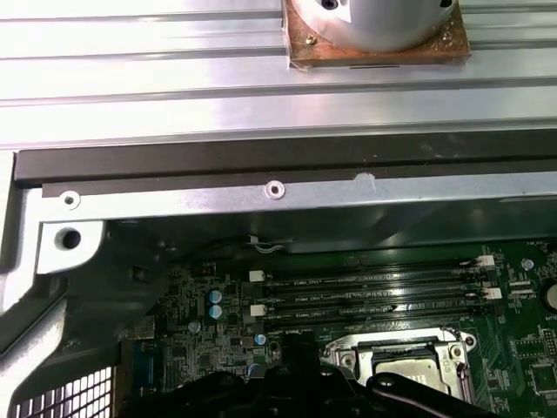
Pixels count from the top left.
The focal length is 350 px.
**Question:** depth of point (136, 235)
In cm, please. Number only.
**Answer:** 13.7

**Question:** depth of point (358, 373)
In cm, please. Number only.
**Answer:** 20.9

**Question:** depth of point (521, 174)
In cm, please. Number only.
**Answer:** 9.0

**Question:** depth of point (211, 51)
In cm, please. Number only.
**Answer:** 29.4

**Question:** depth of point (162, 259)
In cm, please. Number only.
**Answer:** 17.4

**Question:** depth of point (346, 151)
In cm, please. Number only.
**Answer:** 8.9

